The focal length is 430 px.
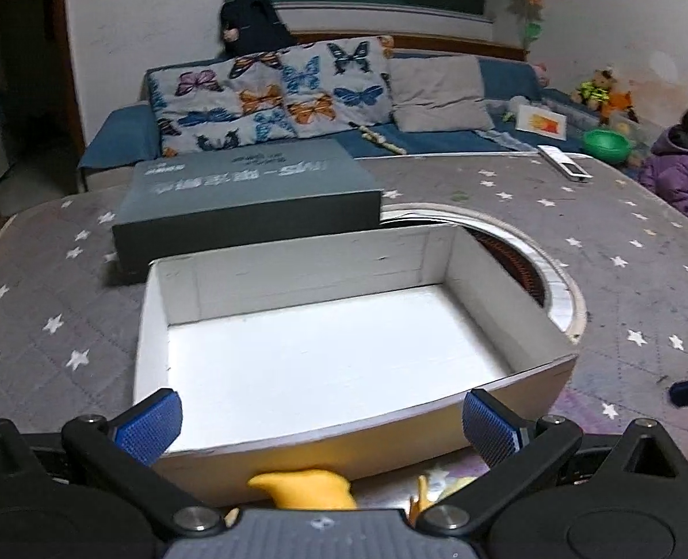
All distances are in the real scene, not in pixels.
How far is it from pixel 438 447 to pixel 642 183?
1.58 m

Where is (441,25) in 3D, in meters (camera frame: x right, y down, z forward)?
(0.706, -1.798, 2.618)

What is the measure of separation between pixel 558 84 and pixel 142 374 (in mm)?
2950

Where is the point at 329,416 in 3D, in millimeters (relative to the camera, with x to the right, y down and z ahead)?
(-10, 94, 285)

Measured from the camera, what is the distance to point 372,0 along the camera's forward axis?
250.1cm

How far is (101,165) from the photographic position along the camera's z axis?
1182 mm

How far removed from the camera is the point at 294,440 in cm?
19.9

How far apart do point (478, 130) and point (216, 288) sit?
6.757ft

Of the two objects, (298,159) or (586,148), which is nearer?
(298,159)

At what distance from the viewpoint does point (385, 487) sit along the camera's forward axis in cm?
24.2

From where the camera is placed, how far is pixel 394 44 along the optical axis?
84.58 inches

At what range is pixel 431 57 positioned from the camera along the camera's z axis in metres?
2.02

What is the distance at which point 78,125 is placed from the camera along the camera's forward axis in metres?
1.73

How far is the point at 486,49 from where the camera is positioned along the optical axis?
244.6cm

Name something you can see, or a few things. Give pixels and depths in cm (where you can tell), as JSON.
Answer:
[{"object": "purple jacket", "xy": [687, 172]}, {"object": "orange toy", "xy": [302, 488], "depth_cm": 20.2}, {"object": "open white box", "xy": [313, 356], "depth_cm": 33.3}, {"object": "grey box lid", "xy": [244, 200], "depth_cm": 40.8}]

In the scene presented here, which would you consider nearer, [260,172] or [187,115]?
[260,172]

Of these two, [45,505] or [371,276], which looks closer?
[45,505]

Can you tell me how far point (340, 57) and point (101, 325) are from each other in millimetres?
1858
